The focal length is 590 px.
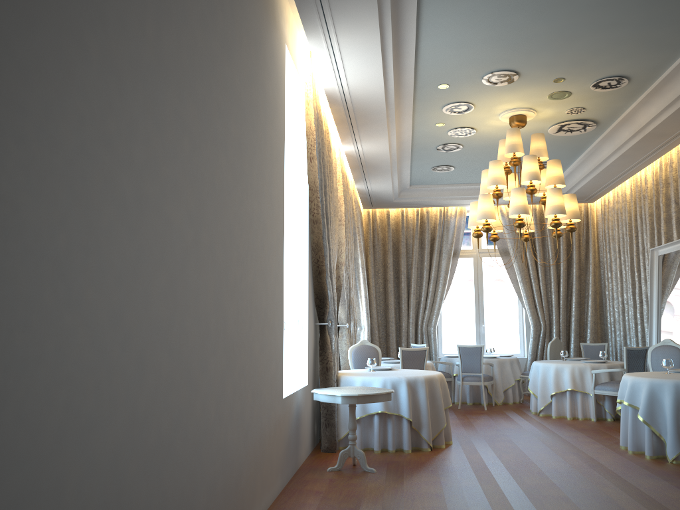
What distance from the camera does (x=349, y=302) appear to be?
9.52 meters

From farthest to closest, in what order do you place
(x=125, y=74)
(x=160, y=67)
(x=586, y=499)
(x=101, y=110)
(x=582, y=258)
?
(x=582, y=258), (x=586, y=499), (x=160, y=67), (x=125, y=74), (x=101, y=110)

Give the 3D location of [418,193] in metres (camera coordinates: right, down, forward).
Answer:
(1.63, -1.28, 12.30)

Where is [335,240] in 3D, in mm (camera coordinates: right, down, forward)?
(-69, -198, 8169)

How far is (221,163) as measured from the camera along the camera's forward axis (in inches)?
138

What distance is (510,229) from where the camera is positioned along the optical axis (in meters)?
12.8

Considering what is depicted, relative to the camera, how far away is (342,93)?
6758 millimetres

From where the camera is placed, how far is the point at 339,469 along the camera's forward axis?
5.75 m

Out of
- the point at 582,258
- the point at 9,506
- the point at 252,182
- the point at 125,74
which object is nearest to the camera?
the point at 9,506

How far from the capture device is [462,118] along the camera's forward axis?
8309 millimetres

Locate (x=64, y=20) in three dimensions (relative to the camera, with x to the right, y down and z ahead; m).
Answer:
(-0.88, -0.75, 1.88)

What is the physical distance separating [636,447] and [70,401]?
20.9ft

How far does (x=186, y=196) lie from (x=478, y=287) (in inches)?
431

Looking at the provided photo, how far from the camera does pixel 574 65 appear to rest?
21.9ft

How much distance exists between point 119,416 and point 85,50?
4.31ft

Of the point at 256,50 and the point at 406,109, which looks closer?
the point at 256,50

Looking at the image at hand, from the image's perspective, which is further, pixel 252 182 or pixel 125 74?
pixel 252 182

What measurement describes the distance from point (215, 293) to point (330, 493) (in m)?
2.46

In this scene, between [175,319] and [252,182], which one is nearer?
[175,319]

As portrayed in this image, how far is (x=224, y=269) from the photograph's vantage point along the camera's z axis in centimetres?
354

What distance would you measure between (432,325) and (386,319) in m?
1.07

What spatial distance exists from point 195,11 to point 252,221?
1531mm

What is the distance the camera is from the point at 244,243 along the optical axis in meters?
3.99
